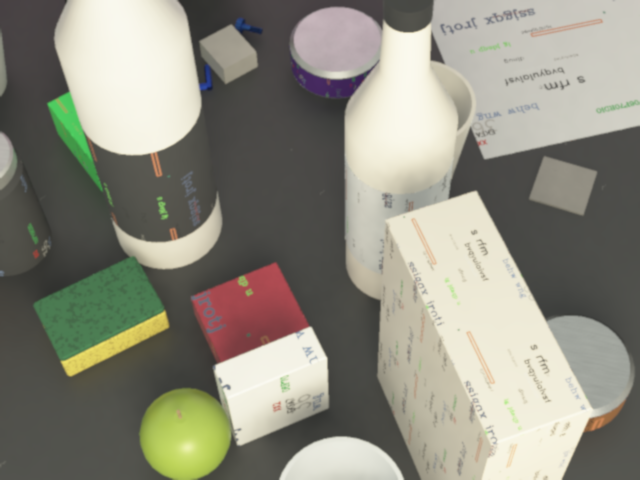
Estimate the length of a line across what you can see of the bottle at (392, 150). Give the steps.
Physical span ≈ 7.3 cm
Edges: (345, 150), (453, 150)
Span in pixels = 453 - 345 = 108 px
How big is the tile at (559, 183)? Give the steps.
Physical span ≈ 4.5 cm
Edges: (537, 177), (589, 193)
Span in pixels = √((589 - 537)² + (193 - 177)²) = 54 px
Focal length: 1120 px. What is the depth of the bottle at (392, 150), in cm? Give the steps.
Depth = focal length · physical span / span in pixels = 1120 · 7.3 / 108 = 75.7 cm
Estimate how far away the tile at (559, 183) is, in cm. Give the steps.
Depth = focal length · physical span / span in pixels = 1120 · 4.5 / 54 = 93.3 cm
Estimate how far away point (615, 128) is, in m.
0.977
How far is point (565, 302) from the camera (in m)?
0.886
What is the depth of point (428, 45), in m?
0.684
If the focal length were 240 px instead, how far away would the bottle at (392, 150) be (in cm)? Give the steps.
Depth = focal length · physical span / span in pixels = 240 · 7.3 / 108 = 16.2 cm
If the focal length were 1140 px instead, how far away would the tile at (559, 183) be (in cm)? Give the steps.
Depth = focal length · physical span / span in pixels = 1140 · 4.5 / 54 = 95.0 cm
